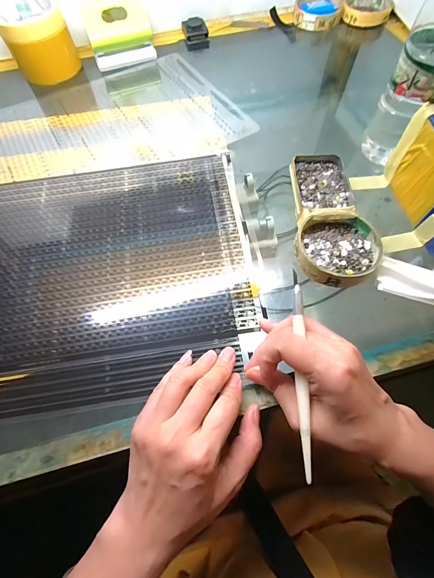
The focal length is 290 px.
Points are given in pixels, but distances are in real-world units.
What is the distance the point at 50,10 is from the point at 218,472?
637 millimetres

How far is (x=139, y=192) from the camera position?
348 mm

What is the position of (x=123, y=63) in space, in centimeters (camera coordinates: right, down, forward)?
(-15.8, -38.3, 49.1)

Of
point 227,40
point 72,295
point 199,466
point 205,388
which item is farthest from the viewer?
point 227,40

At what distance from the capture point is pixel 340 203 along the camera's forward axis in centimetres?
33.1

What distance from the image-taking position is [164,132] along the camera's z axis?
398mm

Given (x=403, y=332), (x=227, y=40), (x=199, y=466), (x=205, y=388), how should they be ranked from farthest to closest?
(x=227, y=40) > (x=403, y=332) > (x=205, y=388) > (x=199, y=466)

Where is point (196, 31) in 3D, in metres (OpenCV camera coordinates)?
(-0.037, -0.452, 0.507)

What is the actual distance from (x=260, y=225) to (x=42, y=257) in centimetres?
30.5

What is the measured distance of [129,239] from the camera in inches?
12.55

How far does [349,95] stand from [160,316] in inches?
29.55

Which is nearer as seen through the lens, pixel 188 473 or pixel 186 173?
pixel 188 473

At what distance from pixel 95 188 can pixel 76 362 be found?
0.210 metres

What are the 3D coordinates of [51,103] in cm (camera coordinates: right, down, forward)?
(-29.4, -33.0, 51.4)

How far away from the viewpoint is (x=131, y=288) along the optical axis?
292 mm

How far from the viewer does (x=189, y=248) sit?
310mm

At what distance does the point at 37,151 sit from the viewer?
392 millimetres

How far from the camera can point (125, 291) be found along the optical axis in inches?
11.44

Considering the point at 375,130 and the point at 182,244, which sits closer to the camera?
the point at 182,244

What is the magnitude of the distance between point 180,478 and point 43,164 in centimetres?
39.5

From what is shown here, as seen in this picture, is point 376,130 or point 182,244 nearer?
point 182,244

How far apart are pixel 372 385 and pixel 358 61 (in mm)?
748

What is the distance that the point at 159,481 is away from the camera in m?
0.194
